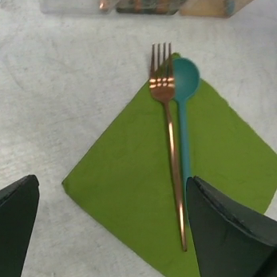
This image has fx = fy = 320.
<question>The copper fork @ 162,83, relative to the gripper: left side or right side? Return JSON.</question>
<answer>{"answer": "right"}</answer>
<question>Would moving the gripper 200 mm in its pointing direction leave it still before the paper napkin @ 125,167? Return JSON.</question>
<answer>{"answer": false}</answer>
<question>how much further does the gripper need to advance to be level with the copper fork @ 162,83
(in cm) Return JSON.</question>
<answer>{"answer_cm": 18.3}</answer>
